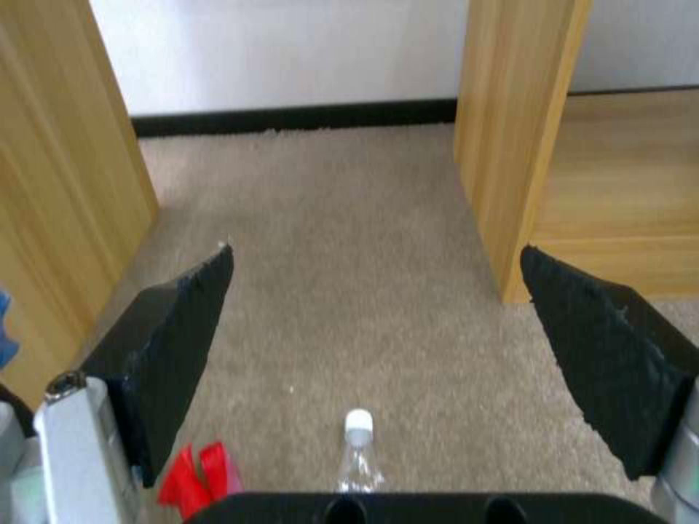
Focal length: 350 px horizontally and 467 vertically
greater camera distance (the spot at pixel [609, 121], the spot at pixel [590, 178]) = the spot at pixel [609, 121]
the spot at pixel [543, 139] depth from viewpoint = 40.8 centimetres
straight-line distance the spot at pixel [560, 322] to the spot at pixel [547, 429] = 37.7 centimetres
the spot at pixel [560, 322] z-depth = 10.3 centimetres
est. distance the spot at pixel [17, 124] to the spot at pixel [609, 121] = 94.1 centimetres
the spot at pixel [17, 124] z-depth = 42.1 centimetres
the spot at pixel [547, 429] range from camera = 41.0 centimetres
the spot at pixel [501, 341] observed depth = 48.9 centimetres
